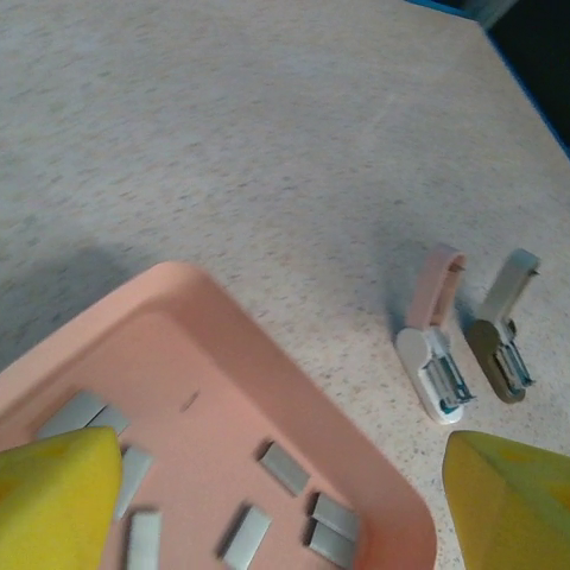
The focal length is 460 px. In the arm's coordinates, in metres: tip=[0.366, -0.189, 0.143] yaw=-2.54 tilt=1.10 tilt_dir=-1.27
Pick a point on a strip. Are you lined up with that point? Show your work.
Strip: pixel (283, 468)
Going straight down, the gripper lands at: (126, 507)
Gap right in the picture ≈ 0.072 m
Gap up in the picture ≈ 0.022 m
Picture right, in the arm's axes = (cos(yaw), sin(yaw)) = (cos(-2.54), sin(-2.54)) = (-0.824, -0.566)
Picture up, in the arm's axes = (-sin(yaw), cos(yaw)) = (0.566, -0.824)
Move = gap right × picture right + gap up × picture up = 0.072 × (-0.824, -0.566) + 0.022 × (0.566, -0.824) = (-0.047, -0.059) m
New position = tip + move = (0.366, -0.189) + (-0.047, -0.059) = (0.319, -0.248) m
Distance to move = √((-0.047)² + (-0.059)²) = 0.075 m
Lined up (within 0.02 m)? 0.075 ≥ 0.02, so no
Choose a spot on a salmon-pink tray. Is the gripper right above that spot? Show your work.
Salmon-pink tray: pixel (168, 349)
Going straight down, the gripper lands at: (126, 507)
Gap right in the picture ≈ 0.008 m
Gap up in the picture ≈ 0.072 m
Picture right, in the arm's axes = (cos(yaw), sin(yaw)) = (cos(-2.54), sin(-2.54)) = (-0.824, -0.566)
Picture up, in the arm's axes = (-sin(yaw), cos(yaw)) = (0.566, -0.824)
Move = gap right × picture right + gap up × picture up = 0.008 × (-0.824, -0.566) + 0.072 × (0.566, -0.824) = (0.034, -0.064) m
New position = tip + move = (0.366, -0.189) + (0.034, -0.064) = (0.400, -0.253) m
Distance to move = √(0.034² + (-0.064)²) = 0.072 m
Lined up (within 0.02 m)? 0.072 ≥ 0.02, so no
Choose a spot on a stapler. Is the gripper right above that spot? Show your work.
Stapler: pixel (492, 335)
Going straight down, the gripper lands at: (126, 507)
Gap right in the picture ≈ 0.234 m
Gap up in the picture ≈ 0.124 m
Picture right, in the arm's axes = (cos(yaw), sin(yaw)) = (cos(-2.54), sin(-2.54)) = (-0.824, -0.566)
Picture up, in the arm's axes = (-sin(yaw), cos(yaw)) = (0.566, -0.824)
Move = gap right × picture right + gap up × picture up = 0.234 × (-0.824, -0.566) + 0.124 × (0.566, -0.824) = (-0.123, -0.235) m
New position = tip + move = (0.366, -0.189) + (-0.123, -0.235) = (0.243, -0.424) m
Distance to move = √((-0.123)² + (-0.235)²) = 0.265 m
Lined up (within 0.02 m)? 0.265 ≥ 0.02, so no
